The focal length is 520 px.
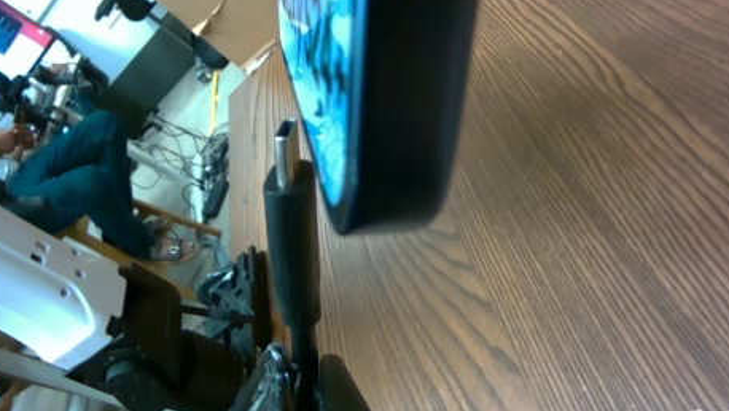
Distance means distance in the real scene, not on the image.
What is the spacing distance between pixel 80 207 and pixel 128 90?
2.392m

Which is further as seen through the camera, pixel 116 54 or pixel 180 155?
pixel 116 54

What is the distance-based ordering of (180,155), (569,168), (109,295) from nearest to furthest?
(109,295)
(569,168)
(180,155)

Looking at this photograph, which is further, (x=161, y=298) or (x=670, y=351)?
(x=161, y=298)

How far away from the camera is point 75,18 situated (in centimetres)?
327.9

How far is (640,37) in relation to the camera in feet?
1.244

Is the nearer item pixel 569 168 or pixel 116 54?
pixel 569 168

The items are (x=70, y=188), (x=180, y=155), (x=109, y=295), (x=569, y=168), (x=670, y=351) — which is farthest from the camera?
(x=180, y=155)

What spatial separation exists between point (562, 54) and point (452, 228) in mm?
163

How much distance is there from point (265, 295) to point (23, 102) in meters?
2.078

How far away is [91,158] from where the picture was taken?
1697mm

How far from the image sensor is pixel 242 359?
1.453 feet

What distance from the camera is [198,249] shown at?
2219 millimetres

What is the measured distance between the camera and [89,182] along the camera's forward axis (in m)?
1.567

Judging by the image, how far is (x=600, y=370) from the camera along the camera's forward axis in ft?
0.964

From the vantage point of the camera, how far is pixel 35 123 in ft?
6.572

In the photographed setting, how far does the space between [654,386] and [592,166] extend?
0.467ft

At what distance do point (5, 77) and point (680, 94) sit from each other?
2.448 metres

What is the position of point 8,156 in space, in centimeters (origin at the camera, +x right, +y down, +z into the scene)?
(-122.5, -16.6, 165.7)

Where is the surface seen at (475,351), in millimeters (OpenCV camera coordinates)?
(71, 95, 347)

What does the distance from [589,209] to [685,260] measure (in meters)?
0.063

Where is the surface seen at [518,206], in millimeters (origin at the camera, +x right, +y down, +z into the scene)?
(108, 0, 379)

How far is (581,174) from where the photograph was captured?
1.174 ft
